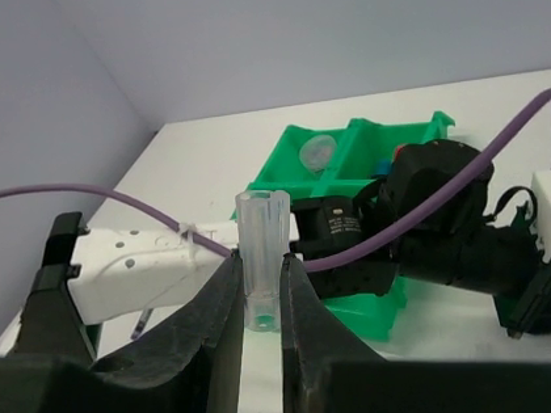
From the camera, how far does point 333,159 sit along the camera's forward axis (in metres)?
0.69

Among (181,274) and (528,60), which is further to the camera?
(528,60)

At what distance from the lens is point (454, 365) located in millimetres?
34

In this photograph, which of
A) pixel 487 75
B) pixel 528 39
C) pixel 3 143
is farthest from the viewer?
pixel 3 143

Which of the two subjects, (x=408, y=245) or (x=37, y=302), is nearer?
(x=37, y=302)

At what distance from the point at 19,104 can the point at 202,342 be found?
1.03 meters

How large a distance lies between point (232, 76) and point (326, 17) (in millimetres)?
247

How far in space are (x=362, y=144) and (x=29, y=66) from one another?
679 mm

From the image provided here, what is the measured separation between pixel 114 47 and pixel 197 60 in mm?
197

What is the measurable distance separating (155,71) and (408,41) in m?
0.54

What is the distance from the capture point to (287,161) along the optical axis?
0.78 meters

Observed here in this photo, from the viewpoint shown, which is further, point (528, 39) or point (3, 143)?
point (3, 143)

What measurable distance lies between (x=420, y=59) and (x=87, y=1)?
0.65 metres

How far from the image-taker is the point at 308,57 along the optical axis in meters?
0.90

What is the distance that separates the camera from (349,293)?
410mm

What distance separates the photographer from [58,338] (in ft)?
1.27

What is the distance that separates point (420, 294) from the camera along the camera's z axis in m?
0.57

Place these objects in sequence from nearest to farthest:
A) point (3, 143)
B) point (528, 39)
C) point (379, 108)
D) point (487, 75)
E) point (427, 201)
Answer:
point (427, 201)
point (528, 39)
point (487, 75)
point (379, 108)
point (3, 143)

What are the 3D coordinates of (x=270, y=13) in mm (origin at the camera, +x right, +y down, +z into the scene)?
(-8, -326, 865)

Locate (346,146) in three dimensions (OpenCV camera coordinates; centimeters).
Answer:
(9.8, -8.3, 70.3)

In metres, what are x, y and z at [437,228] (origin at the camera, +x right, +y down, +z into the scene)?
(0.125, 0.017, 0.396)

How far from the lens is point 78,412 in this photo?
0.127ft

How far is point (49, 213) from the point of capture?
1023mm
